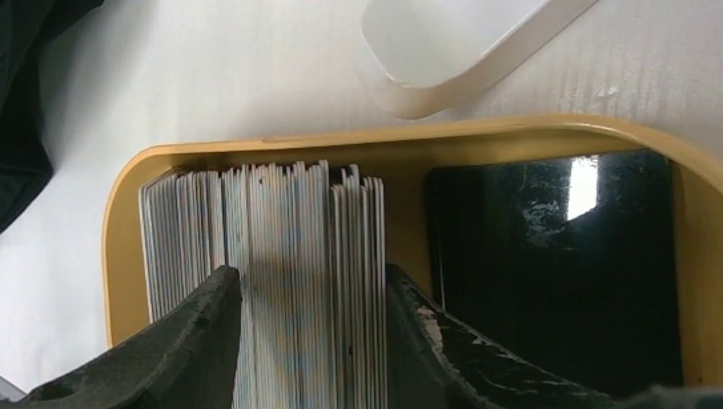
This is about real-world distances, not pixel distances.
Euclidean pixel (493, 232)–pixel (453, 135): 0.026 m.
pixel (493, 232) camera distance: 0.145 m.
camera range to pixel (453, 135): 0.139 m.
